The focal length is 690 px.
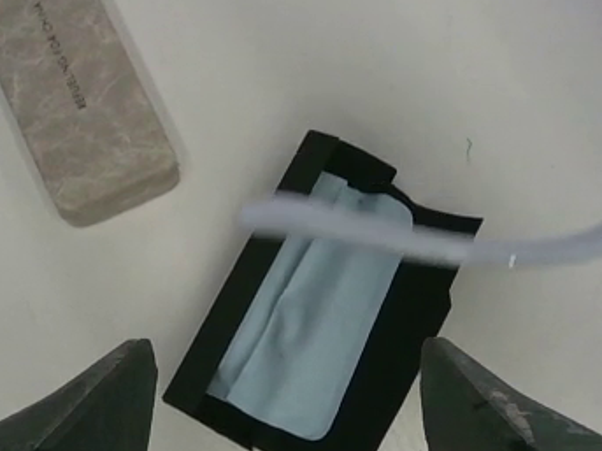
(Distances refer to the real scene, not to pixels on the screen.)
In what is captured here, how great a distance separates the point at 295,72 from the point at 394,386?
18.9 cm

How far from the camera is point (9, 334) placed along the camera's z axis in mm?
350

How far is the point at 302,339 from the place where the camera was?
352mm

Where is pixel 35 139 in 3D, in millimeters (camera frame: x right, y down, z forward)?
(-133, -43, 346)

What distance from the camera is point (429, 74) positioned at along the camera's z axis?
410 mm

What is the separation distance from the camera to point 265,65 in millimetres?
403

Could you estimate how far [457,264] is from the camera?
1.153 feet

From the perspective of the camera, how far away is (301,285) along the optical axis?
1.187 ft

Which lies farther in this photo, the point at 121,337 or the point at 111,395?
the point at 121,337

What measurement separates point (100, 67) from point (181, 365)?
0.160m

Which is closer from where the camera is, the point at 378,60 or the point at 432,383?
the point at 432,383

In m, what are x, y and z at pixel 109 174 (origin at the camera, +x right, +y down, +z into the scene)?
(-0.096, -0.025, 0.344)

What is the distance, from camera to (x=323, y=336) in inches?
13.88

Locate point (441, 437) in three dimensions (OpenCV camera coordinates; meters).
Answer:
(0.026, 0.040, 0.126)

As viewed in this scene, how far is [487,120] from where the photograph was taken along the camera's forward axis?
1.327ft

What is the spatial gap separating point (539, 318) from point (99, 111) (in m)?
0.259

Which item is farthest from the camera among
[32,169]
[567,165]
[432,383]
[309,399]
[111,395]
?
[567,165]

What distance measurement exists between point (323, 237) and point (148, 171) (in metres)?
0.098

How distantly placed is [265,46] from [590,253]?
0.723 ft

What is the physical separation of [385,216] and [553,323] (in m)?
0.110

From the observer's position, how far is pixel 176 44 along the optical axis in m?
0.403

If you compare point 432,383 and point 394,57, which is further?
point 394,57

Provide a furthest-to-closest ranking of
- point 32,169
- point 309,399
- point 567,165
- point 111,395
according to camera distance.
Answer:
point 567,165 > point 32,169 > point 309,399 > point 111,395
